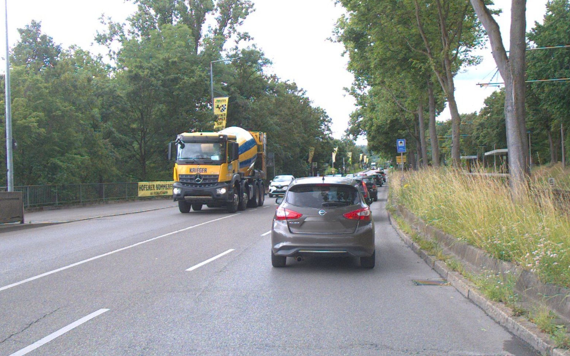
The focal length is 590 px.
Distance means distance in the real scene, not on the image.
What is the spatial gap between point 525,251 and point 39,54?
34428 millimetres

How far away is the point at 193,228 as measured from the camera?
17.6 m

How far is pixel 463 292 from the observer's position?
7.96m

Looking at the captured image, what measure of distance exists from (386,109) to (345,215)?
36553mm

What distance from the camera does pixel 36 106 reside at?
101 ft

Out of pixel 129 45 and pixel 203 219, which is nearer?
pixel 203 219

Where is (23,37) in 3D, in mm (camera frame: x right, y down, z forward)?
(-15636, -8030, 35688)

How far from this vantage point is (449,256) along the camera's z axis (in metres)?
10.1

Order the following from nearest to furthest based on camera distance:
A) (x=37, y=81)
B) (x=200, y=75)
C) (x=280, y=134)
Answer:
(x=37, y=81)
(x=200, y=75)
(x=280, y=134)

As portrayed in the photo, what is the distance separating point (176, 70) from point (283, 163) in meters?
36.5

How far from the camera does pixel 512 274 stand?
20.2 feet

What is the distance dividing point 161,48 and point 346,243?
147 feet

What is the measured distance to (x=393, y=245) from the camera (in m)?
13.3

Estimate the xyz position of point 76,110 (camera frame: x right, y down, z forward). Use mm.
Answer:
(-11267, -3459, 32244)

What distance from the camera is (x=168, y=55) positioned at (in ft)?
164

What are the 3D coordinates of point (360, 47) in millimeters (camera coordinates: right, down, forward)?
(2927, -4845, 23076)

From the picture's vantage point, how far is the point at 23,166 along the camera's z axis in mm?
31111

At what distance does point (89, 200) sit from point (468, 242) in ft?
89.6

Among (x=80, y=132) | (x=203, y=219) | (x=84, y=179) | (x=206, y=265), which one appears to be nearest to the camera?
(x=206, y=265)

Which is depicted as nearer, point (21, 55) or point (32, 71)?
point (32, 71)

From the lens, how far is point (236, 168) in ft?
82.7

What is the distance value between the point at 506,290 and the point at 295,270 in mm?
3966

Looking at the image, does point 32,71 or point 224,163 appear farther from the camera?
point 32,71
